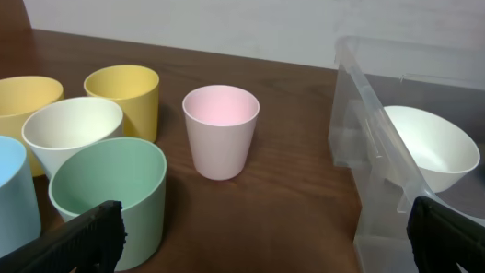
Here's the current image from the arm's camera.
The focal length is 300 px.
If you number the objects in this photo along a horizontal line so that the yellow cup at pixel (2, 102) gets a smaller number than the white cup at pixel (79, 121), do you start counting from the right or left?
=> left
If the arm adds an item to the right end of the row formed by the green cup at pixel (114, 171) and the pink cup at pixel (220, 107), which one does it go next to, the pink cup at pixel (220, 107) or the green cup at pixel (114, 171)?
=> the pink cup
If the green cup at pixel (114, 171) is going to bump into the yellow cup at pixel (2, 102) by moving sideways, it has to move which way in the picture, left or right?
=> left
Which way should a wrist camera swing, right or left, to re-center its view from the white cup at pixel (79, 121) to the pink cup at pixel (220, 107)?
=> right
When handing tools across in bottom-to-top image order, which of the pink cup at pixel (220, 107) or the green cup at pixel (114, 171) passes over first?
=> the green cup
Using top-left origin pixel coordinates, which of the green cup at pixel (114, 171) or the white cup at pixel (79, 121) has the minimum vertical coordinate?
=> the white cup
